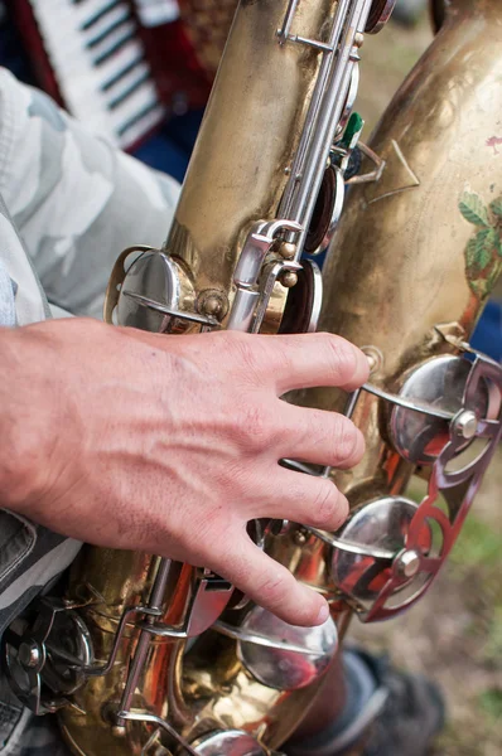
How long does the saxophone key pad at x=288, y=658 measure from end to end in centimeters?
4.4 centimeters.

